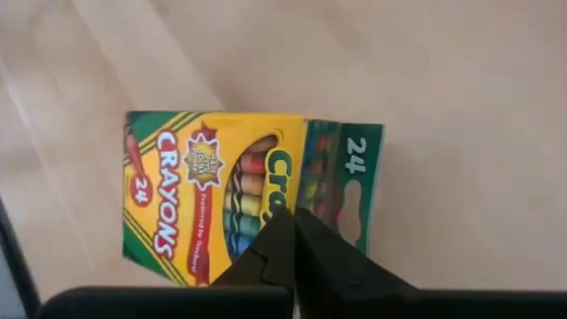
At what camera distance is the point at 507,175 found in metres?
0.126

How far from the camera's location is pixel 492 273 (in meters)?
0.126

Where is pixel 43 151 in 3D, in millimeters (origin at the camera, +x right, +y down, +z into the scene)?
(-176, -6, 228)

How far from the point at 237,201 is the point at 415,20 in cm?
10.6

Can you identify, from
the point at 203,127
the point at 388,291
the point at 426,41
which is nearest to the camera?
the point at 388,291

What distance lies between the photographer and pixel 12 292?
0.231 metres

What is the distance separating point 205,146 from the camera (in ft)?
0.390

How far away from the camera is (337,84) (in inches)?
5.99

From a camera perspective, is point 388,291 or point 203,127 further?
point 203,127

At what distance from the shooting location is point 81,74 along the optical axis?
0.713 ft

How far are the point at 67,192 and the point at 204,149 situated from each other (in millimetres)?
156

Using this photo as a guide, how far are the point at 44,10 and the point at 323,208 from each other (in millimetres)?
262

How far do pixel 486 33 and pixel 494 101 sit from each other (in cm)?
2.7

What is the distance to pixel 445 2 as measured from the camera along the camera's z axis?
138 millimetres

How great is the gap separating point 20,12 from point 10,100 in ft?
0.232

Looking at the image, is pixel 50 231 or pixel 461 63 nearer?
pixel 461 63

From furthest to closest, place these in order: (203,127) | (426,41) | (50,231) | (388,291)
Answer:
(50,231) → (426,41) → (203,127) → (388,291)

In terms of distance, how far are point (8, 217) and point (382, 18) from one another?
29.3cm

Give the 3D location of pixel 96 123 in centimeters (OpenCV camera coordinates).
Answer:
(-12.3, -2.4, 20.9)

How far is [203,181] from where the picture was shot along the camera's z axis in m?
0.119

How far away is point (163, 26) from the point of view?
19.3 centimetres

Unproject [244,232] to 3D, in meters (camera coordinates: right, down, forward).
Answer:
(-0.013, 0.025, 0.112)

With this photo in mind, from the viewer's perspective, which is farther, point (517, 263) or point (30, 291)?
point (30, 291)
